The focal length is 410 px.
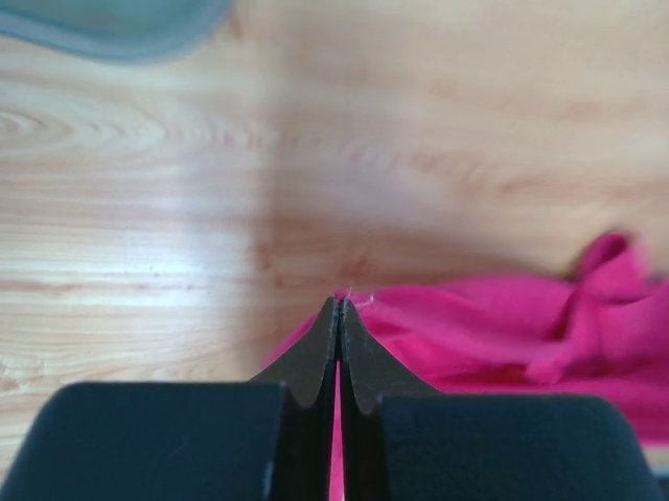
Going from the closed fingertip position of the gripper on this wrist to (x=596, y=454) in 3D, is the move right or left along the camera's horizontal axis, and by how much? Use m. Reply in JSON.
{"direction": "right", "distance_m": 0.020}

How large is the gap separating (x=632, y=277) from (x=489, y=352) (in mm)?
195

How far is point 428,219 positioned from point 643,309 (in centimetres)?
28.4

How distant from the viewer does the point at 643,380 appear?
46.1 centimetres

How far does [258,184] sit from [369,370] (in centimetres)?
28.4

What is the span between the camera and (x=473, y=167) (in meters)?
0.391

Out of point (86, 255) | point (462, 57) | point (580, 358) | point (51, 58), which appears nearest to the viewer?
point (51, 58)

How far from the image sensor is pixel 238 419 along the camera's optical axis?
3.1 centimetres

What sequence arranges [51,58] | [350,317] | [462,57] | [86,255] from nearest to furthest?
[350,317], [51,58], [86,255], [462,57]

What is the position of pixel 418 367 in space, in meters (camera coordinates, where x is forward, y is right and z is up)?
(0.408, 0.077, -0.115)

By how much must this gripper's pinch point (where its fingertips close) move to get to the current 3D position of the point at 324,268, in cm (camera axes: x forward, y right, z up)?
(22.9, -1.5, 0.6)

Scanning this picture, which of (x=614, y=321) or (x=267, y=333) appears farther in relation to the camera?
(x=614, y=321)

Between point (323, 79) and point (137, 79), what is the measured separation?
0.144m

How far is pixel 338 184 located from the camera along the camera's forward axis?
363 mm

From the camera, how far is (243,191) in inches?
13.56

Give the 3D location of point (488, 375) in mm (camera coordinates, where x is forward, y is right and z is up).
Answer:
(419, 152, -126)

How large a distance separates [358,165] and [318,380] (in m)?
0.303

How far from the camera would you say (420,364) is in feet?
1.331

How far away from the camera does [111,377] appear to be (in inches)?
13.88

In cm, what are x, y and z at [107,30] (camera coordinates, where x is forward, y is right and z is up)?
(29.4, -17.1, 16.3)

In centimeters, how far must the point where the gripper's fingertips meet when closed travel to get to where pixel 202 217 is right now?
23.0

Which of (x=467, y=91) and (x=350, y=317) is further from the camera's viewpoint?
(x=467, y=91)

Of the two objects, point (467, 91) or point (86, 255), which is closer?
point (86, 255)

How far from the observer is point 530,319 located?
42.3 cm

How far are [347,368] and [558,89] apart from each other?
416 mm

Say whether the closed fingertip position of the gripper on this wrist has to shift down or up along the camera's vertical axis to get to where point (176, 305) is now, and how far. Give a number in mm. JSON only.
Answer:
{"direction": "down", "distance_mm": 25}

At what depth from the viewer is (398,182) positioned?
1.235ft
